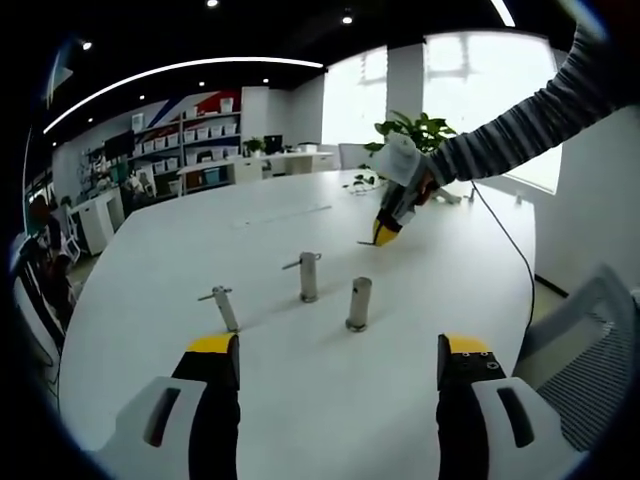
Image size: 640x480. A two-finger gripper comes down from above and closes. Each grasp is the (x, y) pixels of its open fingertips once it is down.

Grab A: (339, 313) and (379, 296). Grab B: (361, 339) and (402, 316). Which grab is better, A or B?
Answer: A

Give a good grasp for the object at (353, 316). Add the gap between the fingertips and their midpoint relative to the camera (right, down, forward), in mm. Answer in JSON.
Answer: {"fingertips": [[340, 302], [378, 307]], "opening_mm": 41, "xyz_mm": [29, 65, 219]}

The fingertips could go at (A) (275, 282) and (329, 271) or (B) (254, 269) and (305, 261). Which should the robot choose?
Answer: A

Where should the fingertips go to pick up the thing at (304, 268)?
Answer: [[286, 289], [320, 267]]

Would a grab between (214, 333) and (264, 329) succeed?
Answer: No

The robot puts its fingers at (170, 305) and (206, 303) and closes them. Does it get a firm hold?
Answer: No

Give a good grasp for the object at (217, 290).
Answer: [[206, 322], [241, 297]]

